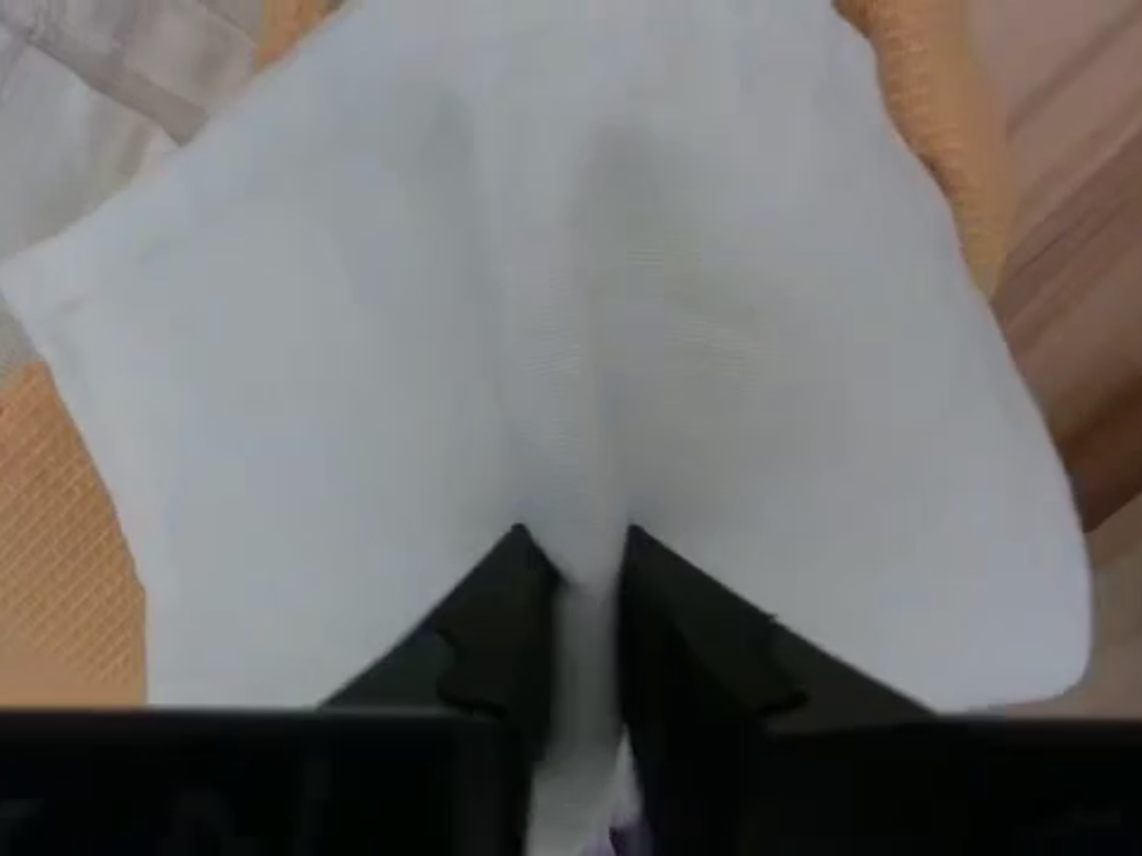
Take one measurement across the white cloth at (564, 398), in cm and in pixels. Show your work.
Real size: about 16.4 cm
Opposite edges: (134, 557), (960, 254)
Size in pixels = sqrt((960 - 134)^2 + (557 - 254)^2) = 880 px
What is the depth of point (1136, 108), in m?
0.181
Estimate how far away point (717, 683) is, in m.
0.064
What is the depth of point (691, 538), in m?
0.126
